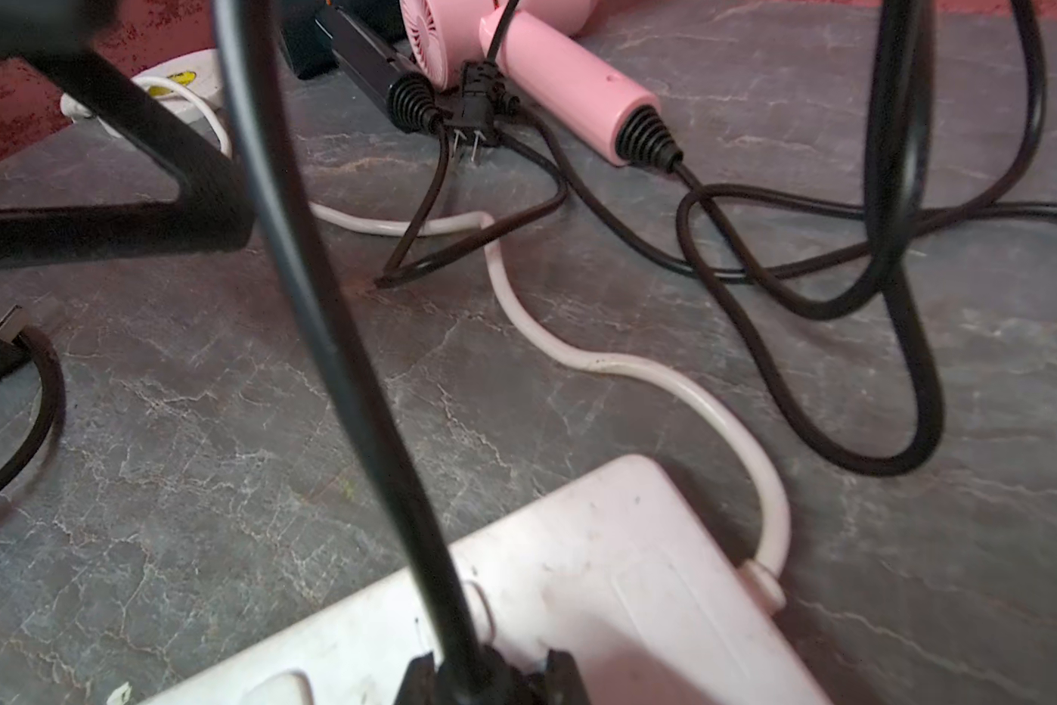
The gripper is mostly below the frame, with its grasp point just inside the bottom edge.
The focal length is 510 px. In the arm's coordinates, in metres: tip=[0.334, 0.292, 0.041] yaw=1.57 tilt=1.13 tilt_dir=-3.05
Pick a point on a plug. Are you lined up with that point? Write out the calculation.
Plug: at (475, 700)
Spot straight below the gripper: (501, 692)
Error right in the picture ≈ 0.000 m
Error up in the picture ≈ -0.005 m
Picture right, in the arm's axes = (cos(yaw), sin(yaw)) = (cos(1.57), sin(1.57)) = (0.001, 1.000)
Picture up, in the arm's axes = (-sin(yaw), cos(yaw)) = (-1.000, 0.001)
Move = error right × picture right + error up × picture up = 0.000 × (0.001, 1.000) + (-0.005) × (-1.000, 0.001) = (0.005, 0.000) m
Goal = tip + move = (0.334, 0.292) + (0.005, 0.000) = (0.339, 0.292) m
Distance to move = √(0.005² + 0.000²) = 0.005 m
Lined up (within 0.02 m)? 0.005 < 0.02, so yes
